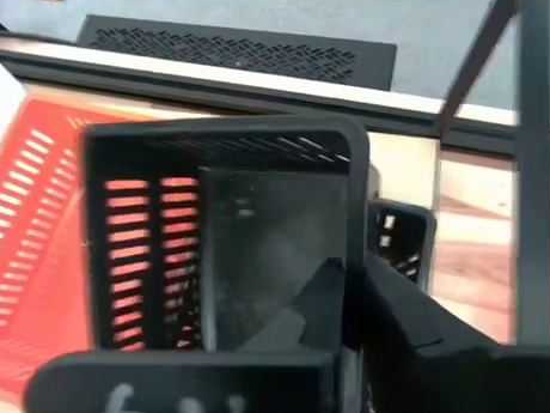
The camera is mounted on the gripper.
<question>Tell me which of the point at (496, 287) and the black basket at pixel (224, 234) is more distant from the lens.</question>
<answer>the point at (496, 287)</answer>
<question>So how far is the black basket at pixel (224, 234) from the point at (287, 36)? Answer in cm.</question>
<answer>62.8 cm</answer>
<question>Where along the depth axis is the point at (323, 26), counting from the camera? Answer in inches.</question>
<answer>55.3 in</answer>
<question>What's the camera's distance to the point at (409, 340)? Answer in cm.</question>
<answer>5.9 cm</answer>
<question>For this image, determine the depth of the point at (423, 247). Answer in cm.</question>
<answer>23.0 cm</answer>
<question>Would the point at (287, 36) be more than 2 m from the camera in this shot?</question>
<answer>no</answer>
